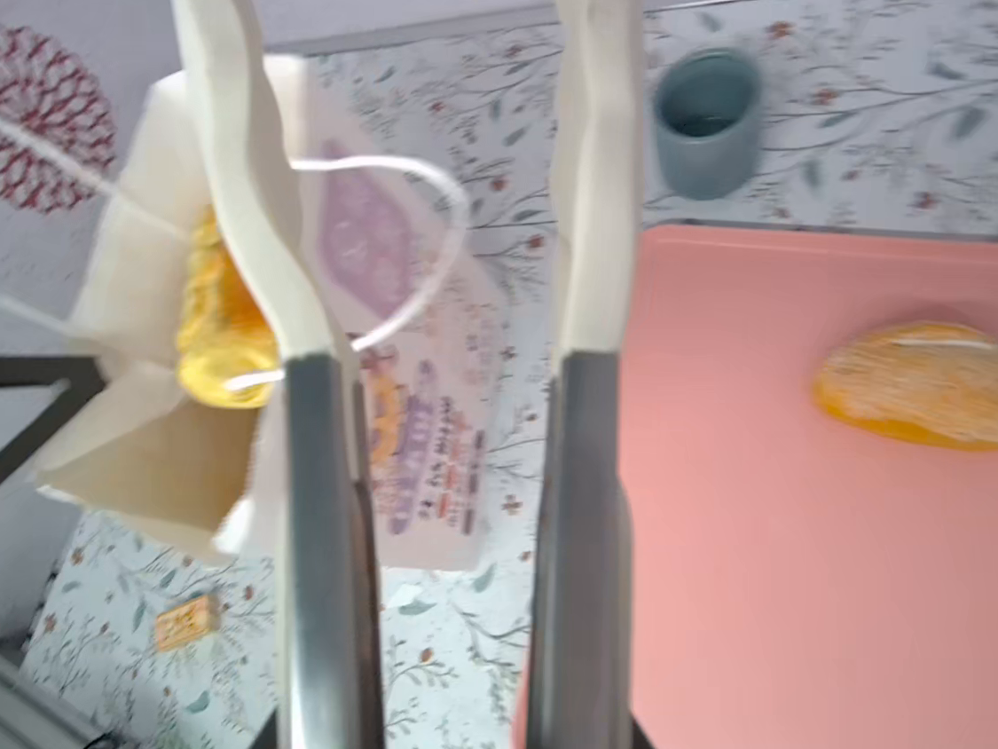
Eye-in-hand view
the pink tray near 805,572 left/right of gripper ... right
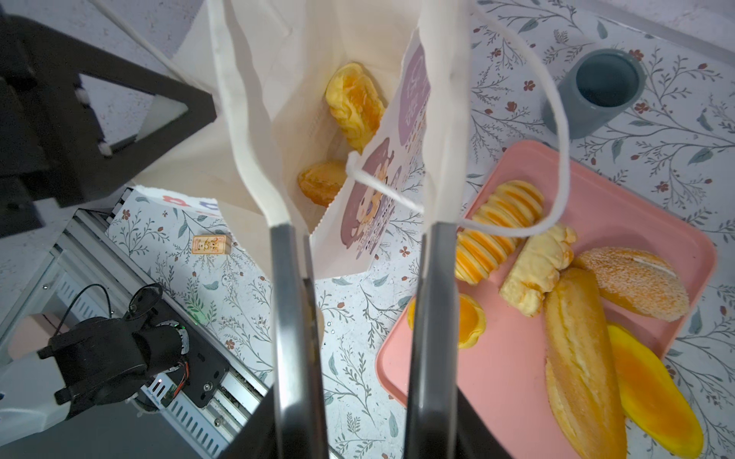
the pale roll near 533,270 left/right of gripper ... right
